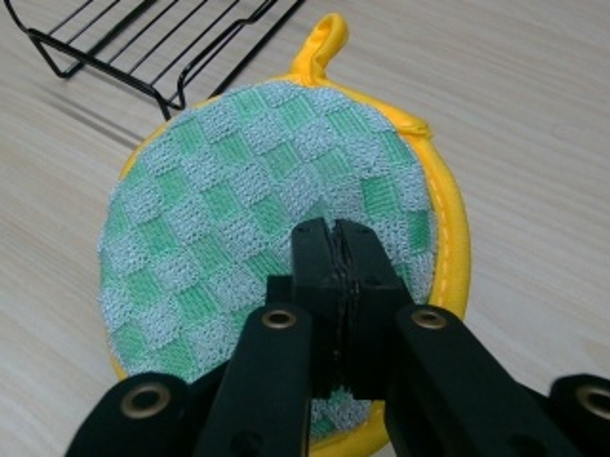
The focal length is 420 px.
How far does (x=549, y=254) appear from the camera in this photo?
239 mm

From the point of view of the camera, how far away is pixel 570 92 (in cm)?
29.4

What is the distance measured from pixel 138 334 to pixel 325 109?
89 mm

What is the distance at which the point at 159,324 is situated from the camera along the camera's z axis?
0.394 ft

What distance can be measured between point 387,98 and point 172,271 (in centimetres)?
21.9

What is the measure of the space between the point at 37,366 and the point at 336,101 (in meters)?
0.202

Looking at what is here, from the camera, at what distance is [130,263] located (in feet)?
0.425

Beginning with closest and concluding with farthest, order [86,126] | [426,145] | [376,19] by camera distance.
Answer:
[426,145], [86,126], [376,19]

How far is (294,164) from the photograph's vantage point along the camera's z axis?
0.124 m

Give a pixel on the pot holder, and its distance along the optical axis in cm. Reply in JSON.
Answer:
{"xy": [223, 208], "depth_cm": 12.6}

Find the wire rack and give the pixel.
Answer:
[147, 37]

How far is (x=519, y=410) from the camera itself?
0.053m

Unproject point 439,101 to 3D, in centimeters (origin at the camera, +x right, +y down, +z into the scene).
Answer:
(9.3, -8.8, 28.9)

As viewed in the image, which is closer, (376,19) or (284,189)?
(284,189)

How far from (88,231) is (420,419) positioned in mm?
232

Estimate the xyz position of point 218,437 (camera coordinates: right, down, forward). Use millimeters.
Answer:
(-10, 25, 48)

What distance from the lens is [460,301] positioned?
0.120 m

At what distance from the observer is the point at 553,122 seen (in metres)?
0.282

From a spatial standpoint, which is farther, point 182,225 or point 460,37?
point 460,37
